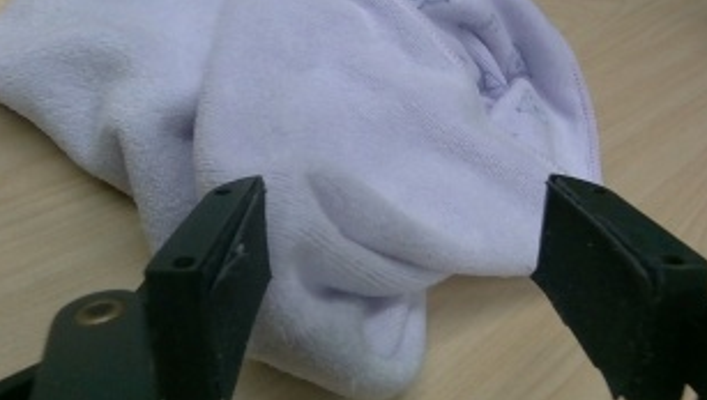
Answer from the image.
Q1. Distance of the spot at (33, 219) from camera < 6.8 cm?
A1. nope

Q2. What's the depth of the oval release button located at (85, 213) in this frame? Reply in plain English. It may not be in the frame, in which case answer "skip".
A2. skip

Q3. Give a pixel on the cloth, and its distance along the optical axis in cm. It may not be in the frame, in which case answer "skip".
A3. (388, 122), 16.6 cm

